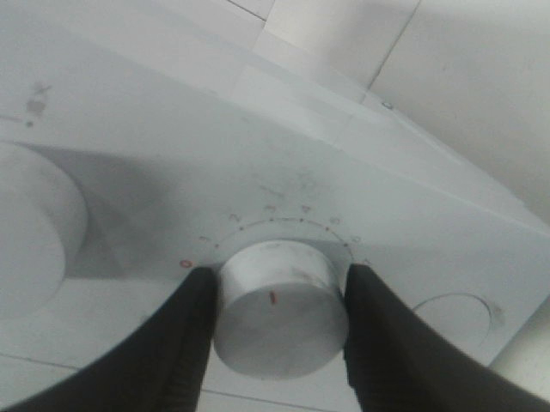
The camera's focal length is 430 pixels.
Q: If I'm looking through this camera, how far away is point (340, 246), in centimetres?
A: 11.6 cm.
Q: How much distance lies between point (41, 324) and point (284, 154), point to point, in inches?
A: 3.3 in.
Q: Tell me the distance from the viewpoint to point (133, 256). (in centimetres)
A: 11.4 cm.
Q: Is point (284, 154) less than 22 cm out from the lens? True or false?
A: True.
